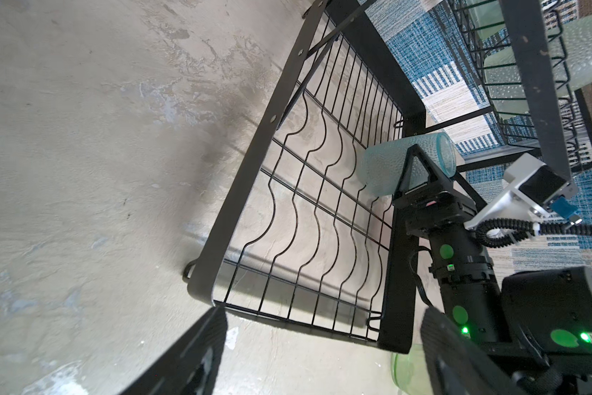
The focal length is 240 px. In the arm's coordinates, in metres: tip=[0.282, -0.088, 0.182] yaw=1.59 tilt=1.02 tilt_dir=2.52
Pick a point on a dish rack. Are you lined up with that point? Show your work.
Dish rack: pixel (307, 250)
Going straight down, the gripper lands at: (186, 288)
Gap right in the picture ~ 0.132 m
Gap up in the picture ~ 0.032 m
Picture right, in the arm's axes = (cos(yaw), sin(yaw)) = (cos(1.59), sin(1.59)) = (-0.019, 1.000)
Picture up, in the arm's axes = (-sin(yaw), cos(yaw)) = (-1.000, -0.019)
Move = gap right * picture right + gap up * picture up = 0.132 * (-0.019, 1.000) + 0.032 * (-1.000, -0.019) = (-0.035, 0.131) m
Goal = tip + move = (0.282, -0.088) + (-0.035, 0.131) = (0.247, 0.043) m
Distance to move = sqrt((-0.035)**2 + 0.131**2) = 0.136 m
Lined up (within 0.02 m)? 0.136 >= 0.02, so no
